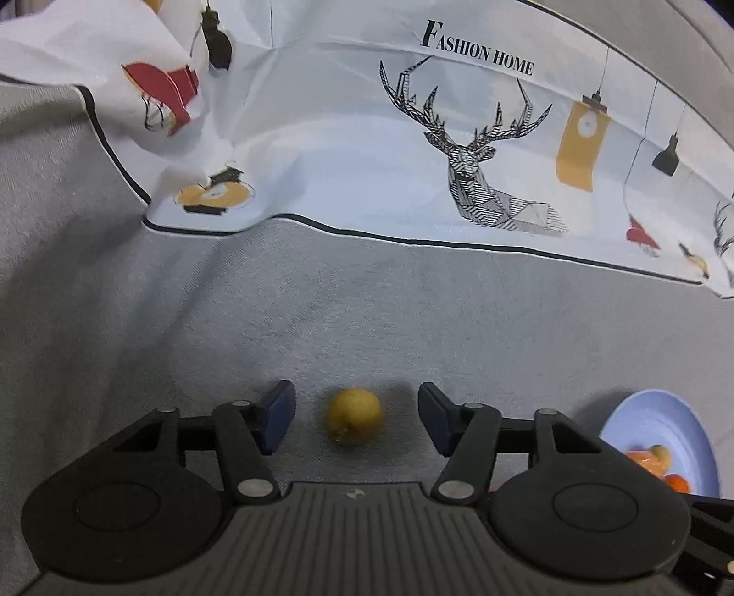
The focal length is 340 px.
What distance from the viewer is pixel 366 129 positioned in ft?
0.98

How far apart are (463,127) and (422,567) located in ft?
1.21

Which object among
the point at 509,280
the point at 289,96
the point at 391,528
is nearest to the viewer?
the point at 391,528

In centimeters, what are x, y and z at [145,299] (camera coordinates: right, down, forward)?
(-13.7, -0.5, 18.8)

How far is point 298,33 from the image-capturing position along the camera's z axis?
227mm

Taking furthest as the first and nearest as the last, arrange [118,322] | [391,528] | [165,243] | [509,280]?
[509,280], [165,243], [118,322], [391,528]

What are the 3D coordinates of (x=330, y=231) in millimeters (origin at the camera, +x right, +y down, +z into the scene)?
(-20, -52, 228)

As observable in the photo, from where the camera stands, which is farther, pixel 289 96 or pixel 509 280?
pixel 289 96

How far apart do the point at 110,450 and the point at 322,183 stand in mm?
231

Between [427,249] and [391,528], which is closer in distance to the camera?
[391,528]

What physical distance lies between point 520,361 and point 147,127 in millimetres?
278

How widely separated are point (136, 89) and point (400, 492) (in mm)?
227

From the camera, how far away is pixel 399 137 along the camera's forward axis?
304mm

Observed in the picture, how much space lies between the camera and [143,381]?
6.17 inches

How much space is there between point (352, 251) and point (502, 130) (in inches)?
9.36

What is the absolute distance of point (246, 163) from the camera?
280 mm

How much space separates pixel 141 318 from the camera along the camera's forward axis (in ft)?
0.59

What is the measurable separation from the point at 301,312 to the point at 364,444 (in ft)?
0.26

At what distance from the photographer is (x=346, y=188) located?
0.26 meters

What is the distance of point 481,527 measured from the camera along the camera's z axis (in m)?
0.05

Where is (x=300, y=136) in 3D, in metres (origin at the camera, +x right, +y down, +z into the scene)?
(-0.055, -0.159, 0.289)

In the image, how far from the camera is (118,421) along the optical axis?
0.471ft

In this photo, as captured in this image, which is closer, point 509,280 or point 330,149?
point 509,280
